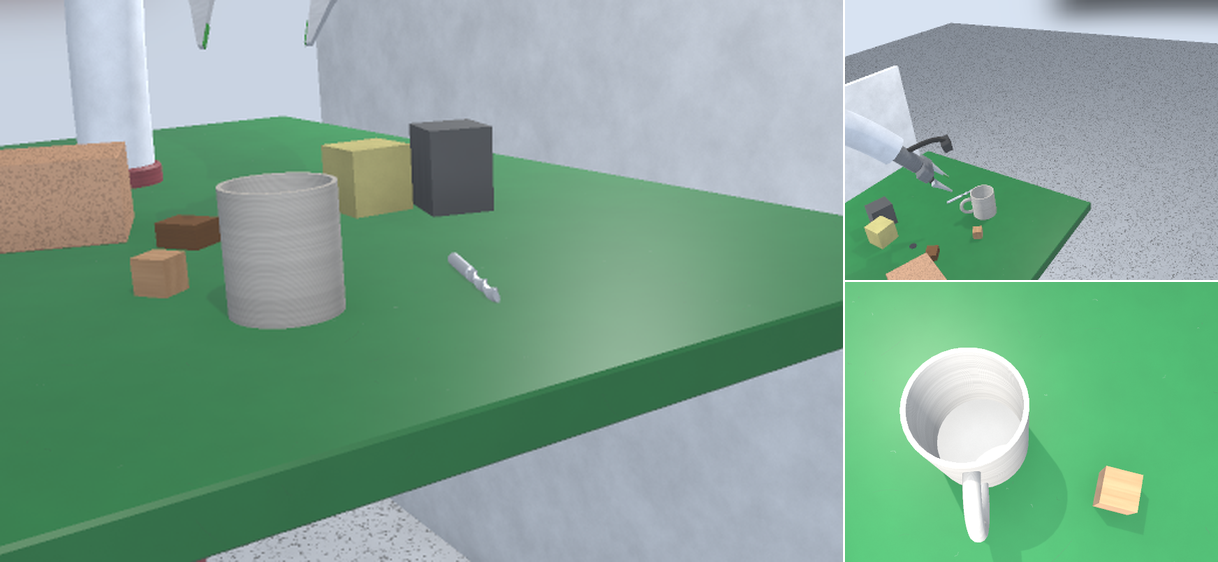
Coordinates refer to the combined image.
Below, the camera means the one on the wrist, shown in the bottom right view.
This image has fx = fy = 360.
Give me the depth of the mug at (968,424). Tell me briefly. Approximately 271 mm.
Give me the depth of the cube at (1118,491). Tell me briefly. It's 236 mm away.
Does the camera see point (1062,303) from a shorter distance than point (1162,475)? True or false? false
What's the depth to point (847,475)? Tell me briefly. I'd say 262 mm.
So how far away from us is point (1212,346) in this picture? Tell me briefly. It's about 298 mm away.
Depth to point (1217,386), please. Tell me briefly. Point (1217,386) sits about 287 mm away.
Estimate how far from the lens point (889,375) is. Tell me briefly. It's roughly 286 mm from the lens.
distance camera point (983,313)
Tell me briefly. Close to 305 mm.
